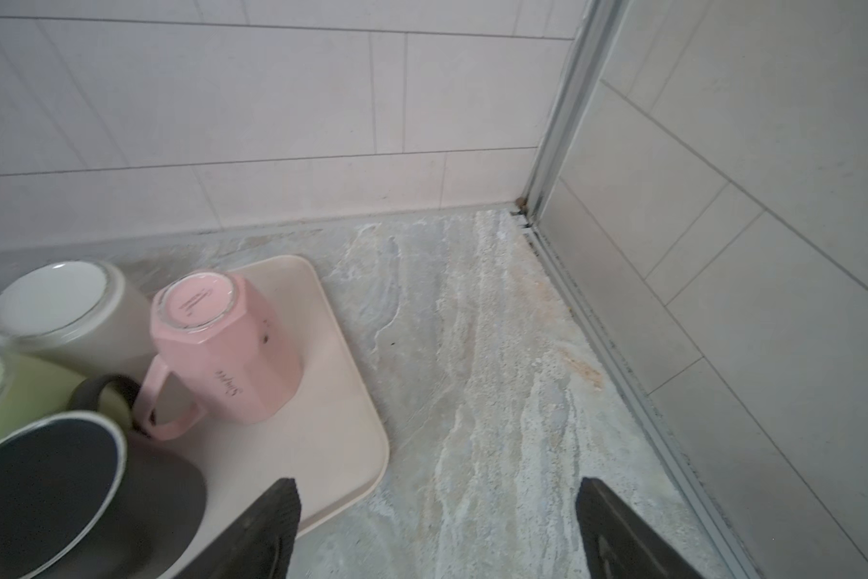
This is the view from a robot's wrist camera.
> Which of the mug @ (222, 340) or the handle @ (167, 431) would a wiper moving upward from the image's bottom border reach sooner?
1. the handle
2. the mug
1
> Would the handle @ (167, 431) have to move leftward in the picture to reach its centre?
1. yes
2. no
2
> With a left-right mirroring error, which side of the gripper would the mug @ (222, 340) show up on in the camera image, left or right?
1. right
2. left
1
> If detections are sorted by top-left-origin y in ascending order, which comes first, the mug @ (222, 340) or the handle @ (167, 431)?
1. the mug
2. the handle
1
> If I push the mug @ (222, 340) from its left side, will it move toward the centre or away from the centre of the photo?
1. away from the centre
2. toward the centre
2
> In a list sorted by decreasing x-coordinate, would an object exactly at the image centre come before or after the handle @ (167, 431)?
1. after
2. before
2
